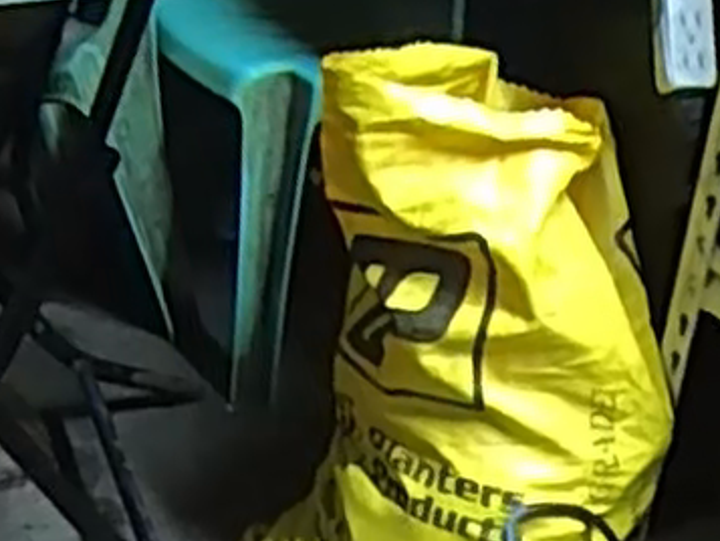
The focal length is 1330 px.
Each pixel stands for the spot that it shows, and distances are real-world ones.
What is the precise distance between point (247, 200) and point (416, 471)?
1.845 ft

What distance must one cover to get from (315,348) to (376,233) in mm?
476

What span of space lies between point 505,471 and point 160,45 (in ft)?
2.34

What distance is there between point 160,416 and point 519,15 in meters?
0.65

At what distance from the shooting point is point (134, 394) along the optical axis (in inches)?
63.99

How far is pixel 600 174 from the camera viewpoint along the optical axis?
1.12m

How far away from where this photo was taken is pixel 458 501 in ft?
3.59

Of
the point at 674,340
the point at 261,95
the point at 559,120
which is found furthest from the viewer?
the point at 261,95

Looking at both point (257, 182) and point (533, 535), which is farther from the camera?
point (257, 182)

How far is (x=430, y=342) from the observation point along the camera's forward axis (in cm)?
105.5

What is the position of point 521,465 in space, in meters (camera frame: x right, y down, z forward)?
(0.130, 0.157, 1.080)

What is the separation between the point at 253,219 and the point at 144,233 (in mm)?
190

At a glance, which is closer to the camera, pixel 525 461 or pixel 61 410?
pixel 525 461

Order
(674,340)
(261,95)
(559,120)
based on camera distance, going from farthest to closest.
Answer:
1. (261,95)
2. (674,340)
3. (559,120)

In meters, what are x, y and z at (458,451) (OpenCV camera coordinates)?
(0.081, 0.148, 1.094)

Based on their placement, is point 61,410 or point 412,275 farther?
point 61,410

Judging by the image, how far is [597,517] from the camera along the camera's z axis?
109.9 centimetres

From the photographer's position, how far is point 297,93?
148.9 cm

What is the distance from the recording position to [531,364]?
1069 mm

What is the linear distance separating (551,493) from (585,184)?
0.25 meters

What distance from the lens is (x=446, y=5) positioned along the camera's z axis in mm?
1650

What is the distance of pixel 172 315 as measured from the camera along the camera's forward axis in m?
1.80

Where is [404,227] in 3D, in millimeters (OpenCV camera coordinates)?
(35, -34, 1054)
